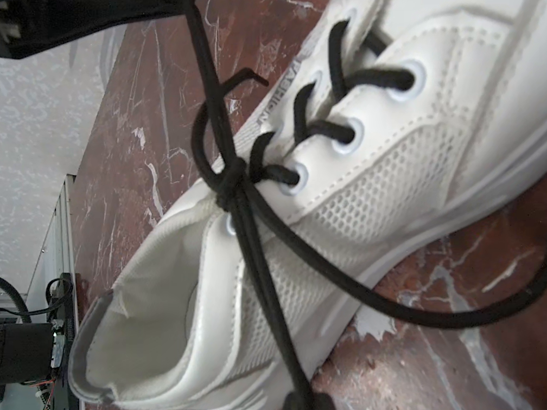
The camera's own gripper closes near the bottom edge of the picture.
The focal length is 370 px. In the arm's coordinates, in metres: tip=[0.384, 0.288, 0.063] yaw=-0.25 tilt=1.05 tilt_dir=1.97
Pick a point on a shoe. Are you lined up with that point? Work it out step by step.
Shoe: pixel (492, 24)
Going straight down, the gripper lands at: (411, 382)
Offset right in the picture: about 0.058 m
Offset up in the picture: about 0.077 m
Picture right, in the arm's axes = (cos(yaw), sin(yaw)) = (cos(-0.25), sin(-0.25)) = (0.969, -0.247)
Picture up, in the arm's axes = (-sin(yaw), cos(yaw)) = (0.247, 0.969)
Move = offset right * picture right + offset up * picture up = 0.058 * (0.969, -0.247) + 0.077 * (0.247, 0.969) = (0.075, 0.060) m
Goal = tip + move = (0.384, 0.288) + (0.075, 0.060) = (0.459, 0.348) m
Distance to move = sqrt(0.075^2 + 0.060^2) = 0.096 m
Lined up (within 0.02 m)? 0.096 >= 0.02, so no
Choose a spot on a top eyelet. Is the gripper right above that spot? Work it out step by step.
Top eyelet: pixel (401, 96)
Going straight down, the gripper lands at: (411, 382)
Offset right in the picture: about 0.038 m (measured parallel to the ground, though from here the point appears left of the landing spot)
Offset up in the picture: about 0.066 m
Picture right, in the arm's axes = (cos(yaw), sin(yaw)) = (cos(-0.25), sin(-0.25)) = (0.969, -0.247)
Picture up, in the arm's axes = (-sin(yaw), cos(yaw)) = (0.247, 0.969)
Move = offset right * picture right + offset up * picture up = 0.038 * (0.969, -0.247) + 0.066 * (0.247, 0.969) = (0.053, 0.055) m
Goal = tip + move = (0.384, 0.288) + (0.053, 0.055) = (0.437, 0.343) m
Distance to move = sqrt(0.053^2 + 0.055^2) = 0.076 m
Lined up (within 0.02 m)? 0.076 >= 0.02, so no
